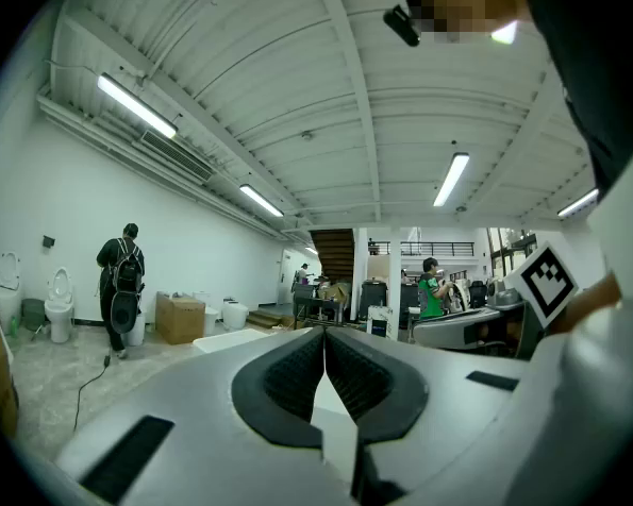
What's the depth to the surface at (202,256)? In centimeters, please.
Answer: around 304.0 cm
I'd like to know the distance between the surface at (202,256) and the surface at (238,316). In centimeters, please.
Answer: around 152.2 cm
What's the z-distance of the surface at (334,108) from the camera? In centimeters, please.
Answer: around 133.0 cm
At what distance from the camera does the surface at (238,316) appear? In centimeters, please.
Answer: around 328.6 cm
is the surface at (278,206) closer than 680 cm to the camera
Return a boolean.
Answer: true
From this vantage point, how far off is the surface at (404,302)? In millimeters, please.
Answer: around 3271 mm
